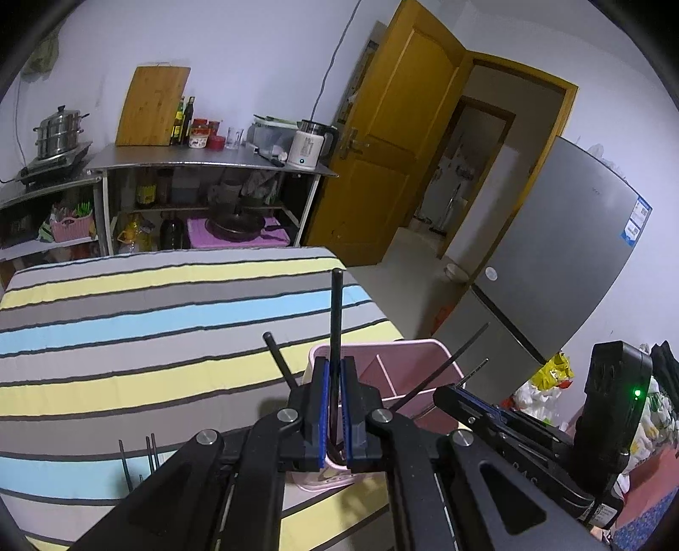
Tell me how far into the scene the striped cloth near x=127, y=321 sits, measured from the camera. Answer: Looks like 28.1 cm.
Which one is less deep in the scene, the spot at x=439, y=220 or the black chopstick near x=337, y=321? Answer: It looks like the black chopstick near x=337, y=321 is nearer.
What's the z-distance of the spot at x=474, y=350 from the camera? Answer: Depth: 102.9 cm.
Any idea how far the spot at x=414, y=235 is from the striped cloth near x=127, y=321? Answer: It comes to 333.3 cm.
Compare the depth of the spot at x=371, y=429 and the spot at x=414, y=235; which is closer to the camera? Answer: Should be the spot at x=371, y=429.
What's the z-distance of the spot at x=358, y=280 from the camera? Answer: Its depth is about 191.4 cm.
